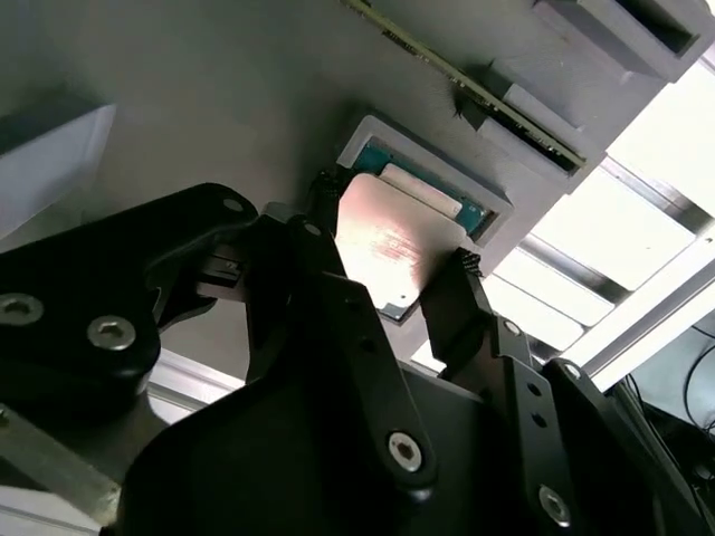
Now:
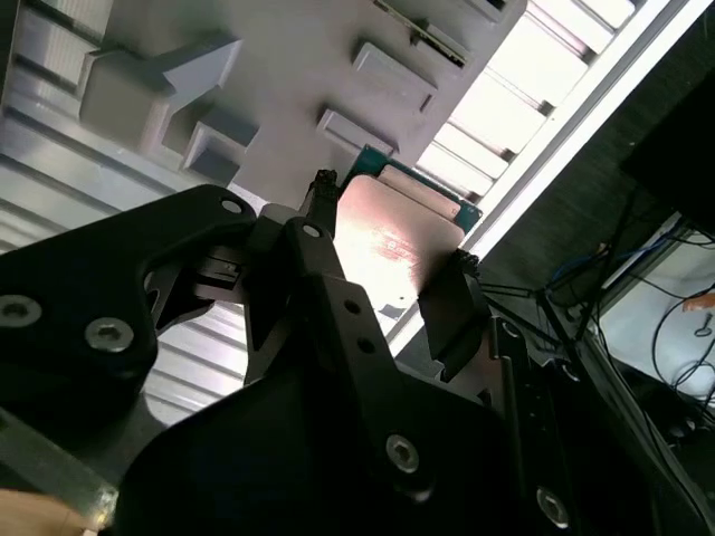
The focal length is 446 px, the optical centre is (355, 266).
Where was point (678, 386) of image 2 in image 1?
[711, 430]
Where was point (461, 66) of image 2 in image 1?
[571, 169]
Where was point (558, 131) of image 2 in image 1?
[711, 256]
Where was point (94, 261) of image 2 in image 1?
on the gripper
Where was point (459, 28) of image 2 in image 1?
[559, 83]
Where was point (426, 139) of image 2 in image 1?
hidden
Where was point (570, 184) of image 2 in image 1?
hidden
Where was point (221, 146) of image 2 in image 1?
hidden
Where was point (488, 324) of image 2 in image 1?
on the gripper
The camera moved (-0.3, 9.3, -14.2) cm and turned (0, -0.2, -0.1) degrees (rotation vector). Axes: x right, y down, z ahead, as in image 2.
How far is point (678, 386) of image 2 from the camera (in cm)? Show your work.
In image 1: (711, 430)
Lens distortion: small
Without the rotation = (711, 430) rotated by (0, 0.2, 0.1) degrees = (713, 431)
Shift in y = 431 - 386 = 45 px
Pixels from centre = 431 - 266 = 165 px
Depth = (focal length * move down - pixels from centre * move ahead) / shift = (446 * 9.3 - 165 * (-14.2)) / 45 = (4147.8 - (-2343)) / 45 = 6490.8 / 45 = 144.2 cm
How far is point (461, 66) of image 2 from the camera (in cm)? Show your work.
In image 1: (571, 169)
Lens distortion: small
Without the rotation = (571, 169) rotated by (0, 0.2, 0.1) degrees = (573, 169)
Shift in x = 573 - 461 = 112 px
Pixels from centre = 573 - 355 = 218 px
Depth = (focal length * move right - pixels from centre * move ahead) / shift = (446 * (-0.3) - 218 * (-14.2)) / 112 = (-133.8 - (-3095.6)) / 112 = 2961.8 / 112 = 26.4 cm
